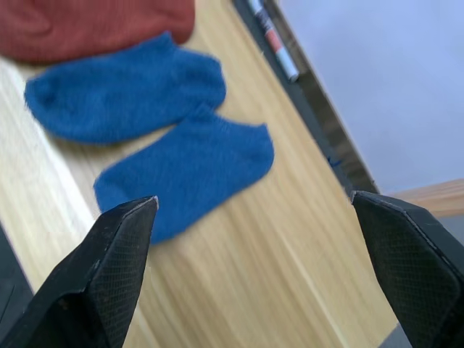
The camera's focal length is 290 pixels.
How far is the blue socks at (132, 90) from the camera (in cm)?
27.2
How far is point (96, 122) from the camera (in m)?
0.223
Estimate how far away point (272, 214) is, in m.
0.273
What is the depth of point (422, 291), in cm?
6.6
